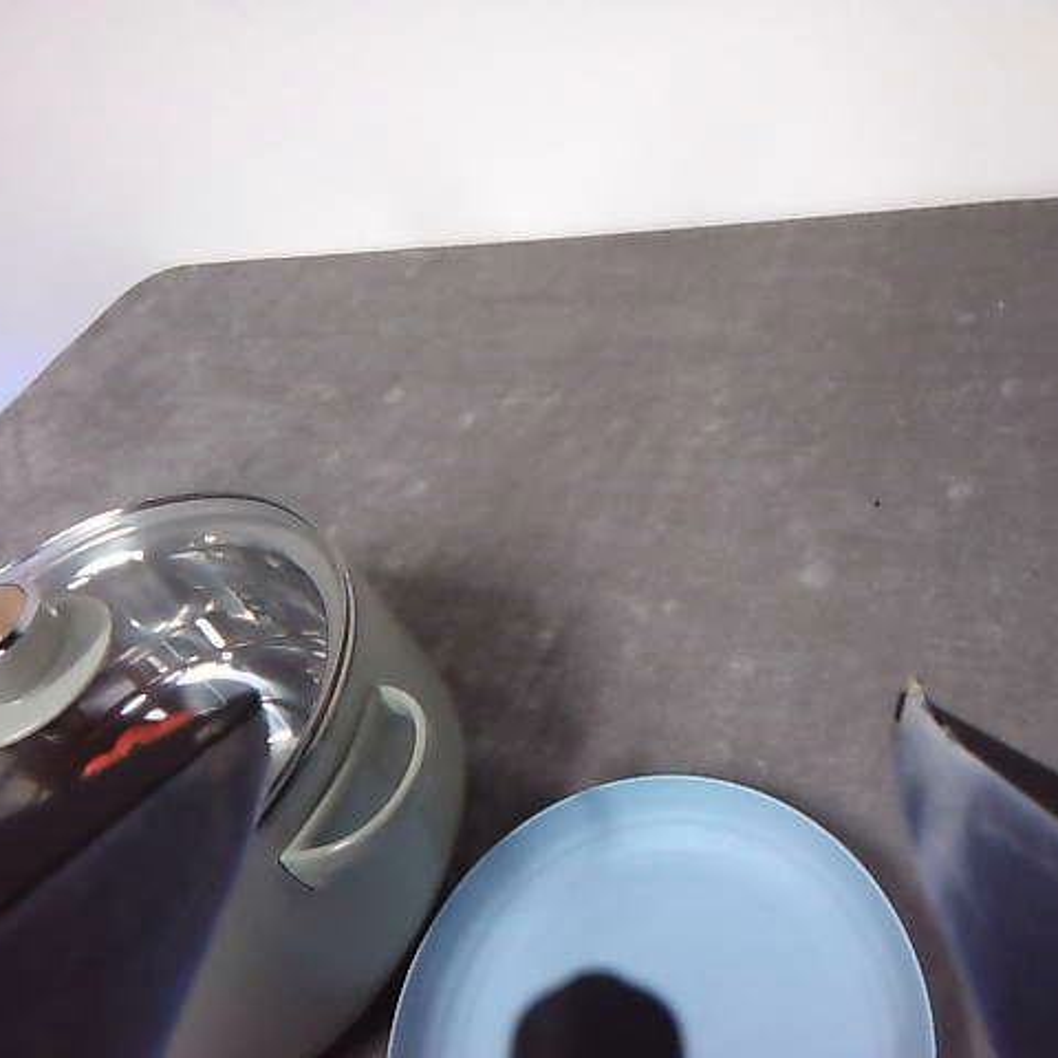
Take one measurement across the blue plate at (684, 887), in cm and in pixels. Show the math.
Actual size: about 18.0 cm
Edges: (439, 916), (895, 916)
Size in the image = 895 - 439 = 456 px
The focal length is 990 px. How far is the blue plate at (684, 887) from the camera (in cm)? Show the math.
Distance from the camera = focal length * actual size / size in the image = 990 * 18.0 / 456 = 39.1 cm
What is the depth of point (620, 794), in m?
0.43
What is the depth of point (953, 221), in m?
0.68
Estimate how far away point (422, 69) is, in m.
0.76
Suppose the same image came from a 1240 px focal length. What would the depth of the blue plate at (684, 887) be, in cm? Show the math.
Distance from the camera = focal length * actual size / size in the image = 1240 * 18.0 / 456 = 48.9 cm
